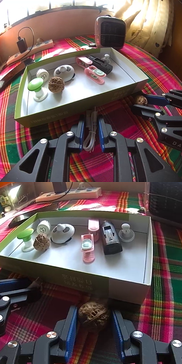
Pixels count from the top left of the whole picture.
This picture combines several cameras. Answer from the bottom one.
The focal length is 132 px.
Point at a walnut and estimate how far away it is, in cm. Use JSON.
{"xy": [93, 317], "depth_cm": 10.5}
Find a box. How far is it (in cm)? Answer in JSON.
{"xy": [128, 289], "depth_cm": 11.9}
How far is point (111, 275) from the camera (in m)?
0.163
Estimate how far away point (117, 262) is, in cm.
17.6
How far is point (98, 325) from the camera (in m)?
0.106
